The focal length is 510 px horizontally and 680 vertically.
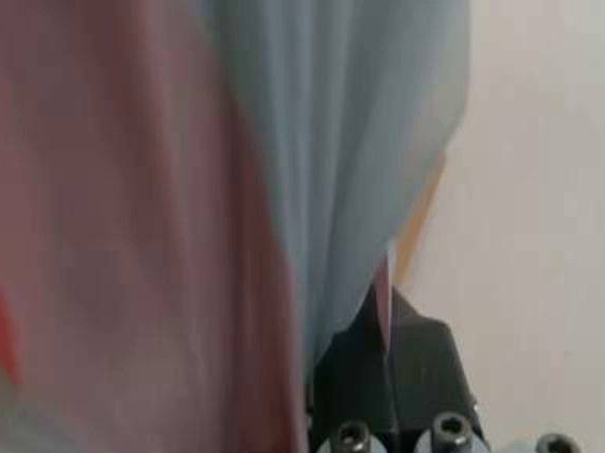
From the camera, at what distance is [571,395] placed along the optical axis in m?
0.613

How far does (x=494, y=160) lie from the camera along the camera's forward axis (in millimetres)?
631

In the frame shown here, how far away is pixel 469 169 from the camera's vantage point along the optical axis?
0.643m

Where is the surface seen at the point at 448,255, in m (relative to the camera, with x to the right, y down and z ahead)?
(0.194, 0.029, 0.659)

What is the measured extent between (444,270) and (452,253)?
0.069ft

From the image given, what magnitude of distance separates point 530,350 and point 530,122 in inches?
8.53

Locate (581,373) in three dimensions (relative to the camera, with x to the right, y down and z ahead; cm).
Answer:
(35.1, 13.8, 60.7)

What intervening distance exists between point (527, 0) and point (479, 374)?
359 mm

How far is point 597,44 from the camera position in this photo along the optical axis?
582mm

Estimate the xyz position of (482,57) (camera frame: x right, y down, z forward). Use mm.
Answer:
(226, -159, 630)

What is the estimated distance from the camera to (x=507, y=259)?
2.075 ft

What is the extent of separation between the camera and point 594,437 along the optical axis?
1.981 feet

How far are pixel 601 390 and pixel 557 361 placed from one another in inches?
2.28

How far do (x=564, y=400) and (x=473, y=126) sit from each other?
0.287m

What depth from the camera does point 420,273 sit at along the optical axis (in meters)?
0.674

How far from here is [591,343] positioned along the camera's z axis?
60.1 centimetres

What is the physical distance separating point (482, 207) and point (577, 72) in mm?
163

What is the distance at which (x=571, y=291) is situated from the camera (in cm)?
60.7
